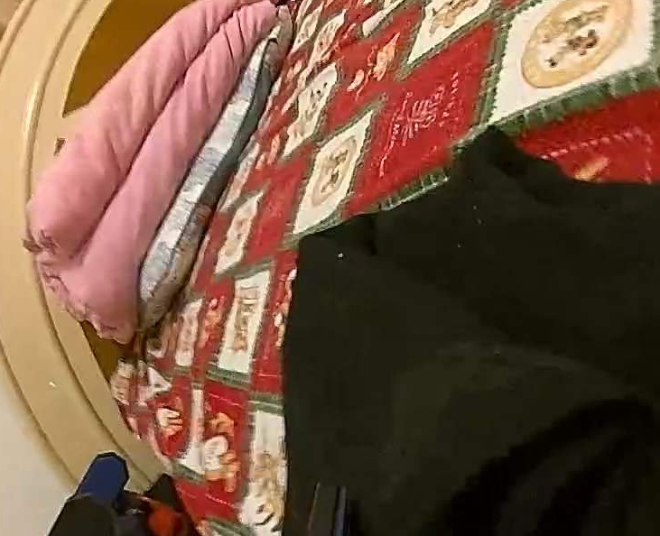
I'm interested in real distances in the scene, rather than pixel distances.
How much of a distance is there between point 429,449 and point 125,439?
3.425 ft

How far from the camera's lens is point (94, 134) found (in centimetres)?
70.0

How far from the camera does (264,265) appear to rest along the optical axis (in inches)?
16.20

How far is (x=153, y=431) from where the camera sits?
0.677 meters

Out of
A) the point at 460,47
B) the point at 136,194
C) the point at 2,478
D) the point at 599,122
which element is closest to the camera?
the point at 599,122

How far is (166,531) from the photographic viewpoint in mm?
731

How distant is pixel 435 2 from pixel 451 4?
3.3cm

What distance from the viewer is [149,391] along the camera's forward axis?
0.709 metres

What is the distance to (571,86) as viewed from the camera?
17.2cm

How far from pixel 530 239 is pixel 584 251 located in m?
0.017

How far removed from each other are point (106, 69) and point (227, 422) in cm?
97.8

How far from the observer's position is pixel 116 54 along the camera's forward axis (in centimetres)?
109.7

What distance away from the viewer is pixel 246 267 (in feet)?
1.489

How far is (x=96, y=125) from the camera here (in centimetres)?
70.6

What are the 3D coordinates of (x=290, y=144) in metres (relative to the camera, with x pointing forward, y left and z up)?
(0.489, 0.036, 0.111)

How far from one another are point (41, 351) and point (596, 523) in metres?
1.072

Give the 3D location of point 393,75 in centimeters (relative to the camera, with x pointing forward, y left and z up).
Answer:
(33.7, -3.8, 12.3)

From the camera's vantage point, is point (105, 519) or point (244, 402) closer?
point (105, 519)

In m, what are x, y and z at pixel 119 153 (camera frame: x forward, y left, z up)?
(0.704, 0.283, 0.161)

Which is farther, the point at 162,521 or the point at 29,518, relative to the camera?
the point at 29,518

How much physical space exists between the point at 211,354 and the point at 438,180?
29.9 cm

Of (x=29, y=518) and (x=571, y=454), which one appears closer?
(x=571, y=454)

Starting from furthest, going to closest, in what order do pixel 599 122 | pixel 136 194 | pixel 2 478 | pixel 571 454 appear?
pixel 2 478 > pixel 136 194 > pixel 599 122 > pixel 571 454
